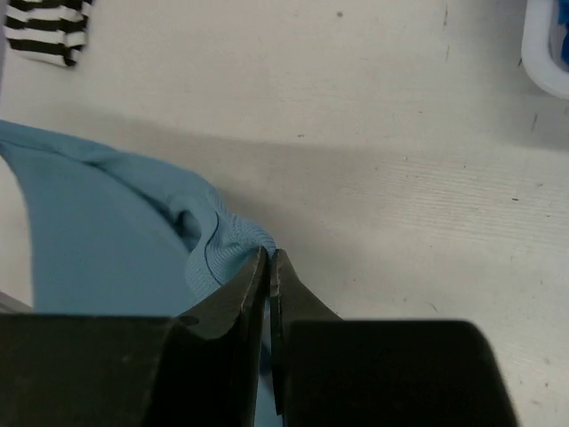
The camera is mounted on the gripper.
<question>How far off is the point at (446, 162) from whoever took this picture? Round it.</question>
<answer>I'd say 0.33 metres.</answer>
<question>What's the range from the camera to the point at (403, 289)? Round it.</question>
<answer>Close to 0.35 metres.</answer>
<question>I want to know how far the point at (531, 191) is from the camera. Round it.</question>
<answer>Approximately 0.30 metres.</answer>
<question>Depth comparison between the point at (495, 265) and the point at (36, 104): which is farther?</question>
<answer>The point at (36, 104) is deeper.</answer>
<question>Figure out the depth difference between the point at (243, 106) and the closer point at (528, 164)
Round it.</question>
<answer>By about 0.14 metres.</answer>
